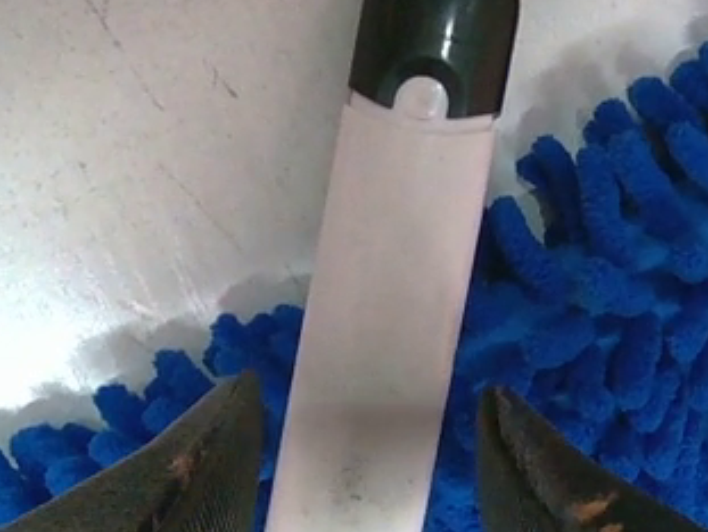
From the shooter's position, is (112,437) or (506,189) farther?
(506,189)

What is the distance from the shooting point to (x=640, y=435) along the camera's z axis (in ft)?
0.527

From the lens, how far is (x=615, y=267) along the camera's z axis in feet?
0.528

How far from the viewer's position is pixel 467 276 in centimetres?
15.9

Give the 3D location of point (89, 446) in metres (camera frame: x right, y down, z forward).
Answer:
(-0.048, 0.033, 0.164)

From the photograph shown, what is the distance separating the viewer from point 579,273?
0.162 m

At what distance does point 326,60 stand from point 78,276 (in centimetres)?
6.2

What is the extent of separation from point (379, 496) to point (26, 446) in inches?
2.72

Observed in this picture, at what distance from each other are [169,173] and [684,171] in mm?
95

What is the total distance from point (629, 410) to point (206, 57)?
0.326 feet

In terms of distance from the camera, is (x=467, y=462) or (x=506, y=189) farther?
(x=506, y=189)

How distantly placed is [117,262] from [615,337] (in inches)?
3.71

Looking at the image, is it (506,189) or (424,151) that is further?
(506,189)

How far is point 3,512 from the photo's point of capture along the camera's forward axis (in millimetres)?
162

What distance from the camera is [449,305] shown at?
6.15 inches

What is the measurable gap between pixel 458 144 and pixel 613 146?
27 mm

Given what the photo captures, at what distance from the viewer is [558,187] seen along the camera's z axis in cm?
17.2

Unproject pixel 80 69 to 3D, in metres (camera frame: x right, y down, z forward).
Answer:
(-0.048, -0.035, 0.163)

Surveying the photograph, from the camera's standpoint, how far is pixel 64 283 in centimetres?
17.3

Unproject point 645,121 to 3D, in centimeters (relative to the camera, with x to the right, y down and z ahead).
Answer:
(5.6, -2.8, 17.3)

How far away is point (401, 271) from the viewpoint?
0.156 meters
